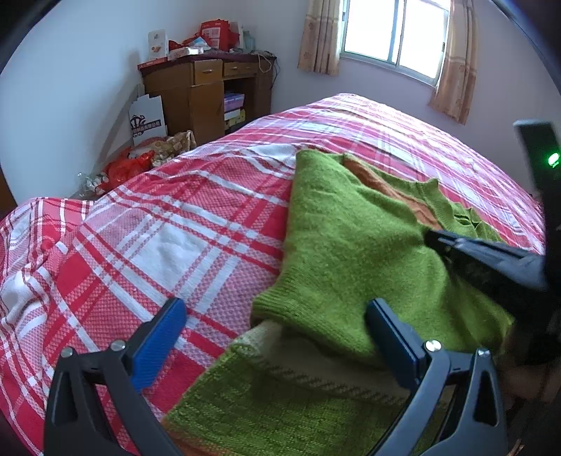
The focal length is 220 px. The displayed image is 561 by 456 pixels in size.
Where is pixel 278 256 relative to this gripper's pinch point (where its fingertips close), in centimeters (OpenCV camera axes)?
(0.3, -2.4, -0.4)

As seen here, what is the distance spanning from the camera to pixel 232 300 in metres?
0.107

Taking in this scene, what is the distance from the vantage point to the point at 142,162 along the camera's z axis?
110.9cm

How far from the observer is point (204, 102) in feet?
3.918

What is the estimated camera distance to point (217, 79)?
1160 millimetres

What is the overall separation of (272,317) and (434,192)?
239 mm

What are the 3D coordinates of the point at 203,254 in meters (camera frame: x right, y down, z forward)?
(-0.043, 0.010, 0.126)

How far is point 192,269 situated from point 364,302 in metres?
0.095

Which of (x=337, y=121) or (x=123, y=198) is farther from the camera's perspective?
(x=337, y=121)

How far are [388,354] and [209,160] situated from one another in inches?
9.19

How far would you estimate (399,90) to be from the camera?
4.357 feet

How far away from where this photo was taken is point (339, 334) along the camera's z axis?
78 mm

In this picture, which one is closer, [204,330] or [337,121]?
[204,330]

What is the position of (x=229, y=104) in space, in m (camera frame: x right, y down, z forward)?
(-0.359, -1.083, 1.464)

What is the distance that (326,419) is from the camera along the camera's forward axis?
0.069 metres

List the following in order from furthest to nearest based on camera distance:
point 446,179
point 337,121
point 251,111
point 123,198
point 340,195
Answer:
point 251,111
point 337,121
point 446,179
point 123,198
point 340,195

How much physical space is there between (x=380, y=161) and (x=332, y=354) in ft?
0.944

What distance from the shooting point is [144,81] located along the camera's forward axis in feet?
3.514

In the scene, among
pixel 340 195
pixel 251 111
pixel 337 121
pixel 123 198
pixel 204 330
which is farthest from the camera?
pixel 251 111

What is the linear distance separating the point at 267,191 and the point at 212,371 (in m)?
0.135

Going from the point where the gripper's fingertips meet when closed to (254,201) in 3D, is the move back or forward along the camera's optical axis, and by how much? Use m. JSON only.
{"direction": "forward", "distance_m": 0.030}

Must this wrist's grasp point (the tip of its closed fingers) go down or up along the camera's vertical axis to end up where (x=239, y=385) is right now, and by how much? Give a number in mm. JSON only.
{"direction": "down", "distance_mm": 28}

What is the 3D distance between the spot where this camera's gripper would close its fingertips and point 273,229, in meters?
0.042

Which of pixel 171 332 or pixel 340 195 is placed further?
pixel 340 195

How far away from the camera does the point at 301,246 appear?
0.104 meters

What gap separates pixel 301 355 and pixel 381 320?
39 millimetres

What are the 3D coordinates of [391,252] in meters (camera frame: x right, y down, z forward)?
(0.069, 0.008, 0.113)
